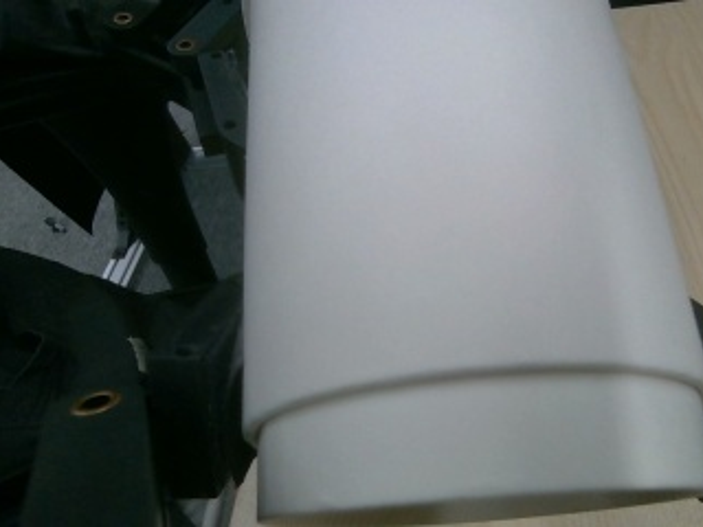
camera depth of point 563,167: 5.9 centimeters
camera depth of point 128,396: 6.5 centimeters
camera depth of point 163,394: 6.6 centimeters
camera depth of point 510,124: 6.0 centimeters
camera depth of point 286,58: 7.3 centimeters
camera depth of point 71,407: 6.4 centimeters
